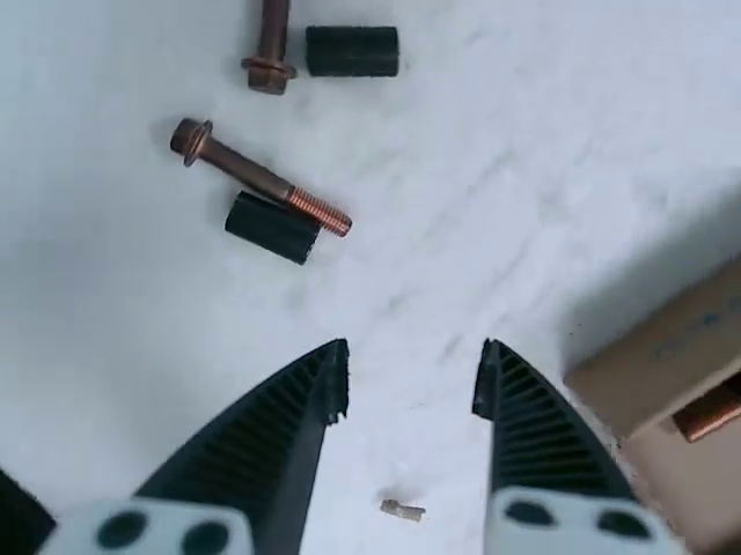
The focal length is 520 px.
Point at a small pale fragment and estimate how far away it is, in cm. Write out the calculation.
Location: (402, 507)
Edges: (380, 503), (423, 516)
Size in pixels = √((423 - 380)² + (516 - 503)²) = 45 px
Physical size ≈ 2.0 cm
Depth = focal length × physical size / size in pixels = 520 × 2.0 / 45 = 23.1 cm
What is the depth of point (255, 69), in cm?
19.3
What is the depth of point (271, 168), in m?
0.210
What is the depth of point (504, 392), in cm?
10.9
